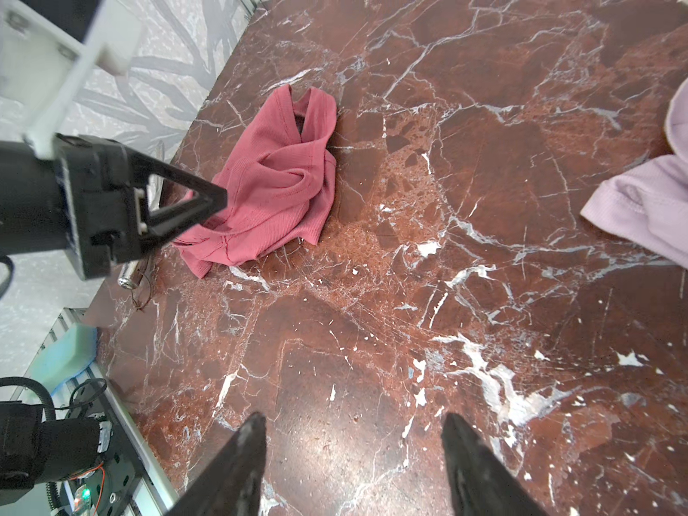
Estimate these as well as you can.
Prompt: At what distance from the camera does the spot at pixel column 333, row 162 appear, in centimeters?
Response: 35.5 centimeters

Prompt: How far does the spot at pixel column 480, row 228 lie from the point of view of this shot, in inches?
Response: 10.2 inches

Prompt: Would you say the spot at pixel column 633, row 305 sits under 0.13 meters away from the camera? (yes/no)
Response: no

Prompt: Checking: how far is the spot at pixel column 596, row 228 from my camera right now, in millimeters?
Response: 217 millimeters

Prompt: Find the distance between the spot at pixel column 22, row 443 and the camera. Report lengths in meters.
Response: 0.309 meters

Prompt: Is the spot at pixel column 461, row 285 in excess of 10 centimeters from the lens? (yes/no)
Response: yes

